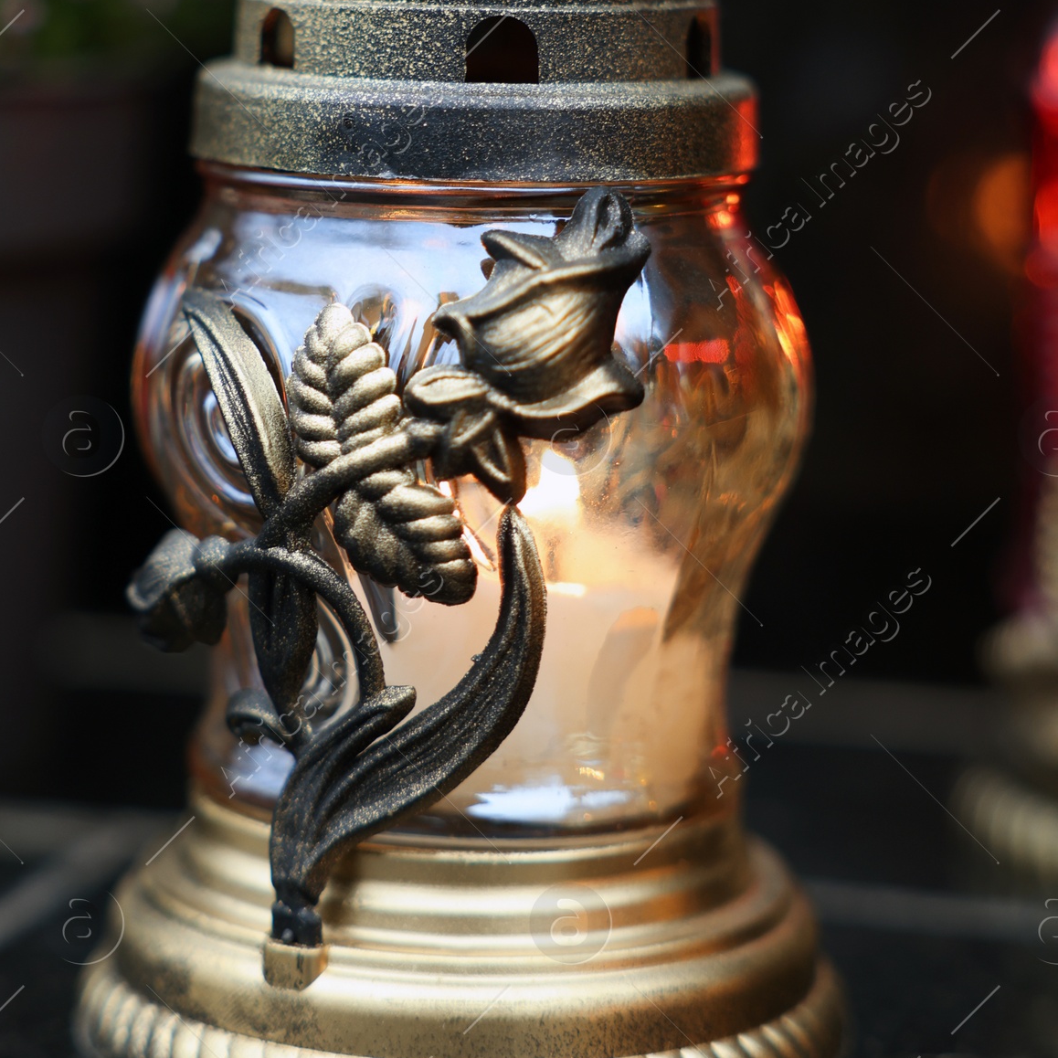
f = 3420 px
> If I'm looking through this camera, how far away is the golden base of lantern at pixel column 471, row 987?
0.472 m
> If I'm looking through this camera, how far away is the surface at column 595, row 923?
0.480 m
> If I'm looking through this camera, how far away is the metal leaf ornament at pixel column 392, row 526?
0.467 m
